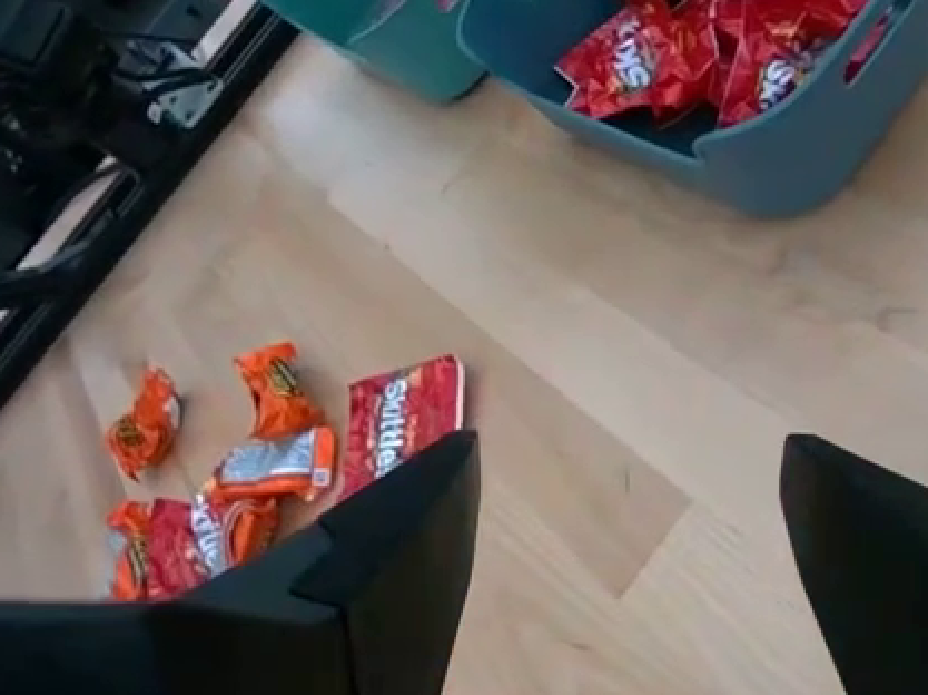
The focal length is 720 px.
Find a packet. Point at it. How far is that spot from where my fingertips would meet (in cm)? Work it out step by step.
Where the fingertips would meet: pixel (636, 452), depth ≈ 10.9 cm
Packet: pixel (141, 435), depth ≈ 45.8 cm
Ahead = object depth - fingertip depth = 45.8 - 10.9 = 34.9 cm
Right of the fingertips ≈ -28.3 cm
Down from the fingertips ≈ 4.9 cm
Distance = sqrt(ahead^2 + right^2 + down^2) = sqrt(34.9^2 + (-28.3)^2 + 4.9^2) = 45.2 cm
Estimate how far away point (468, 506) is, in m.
0.095
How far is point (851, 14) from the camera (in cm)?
29.7
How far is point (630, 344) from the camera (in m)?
0.323
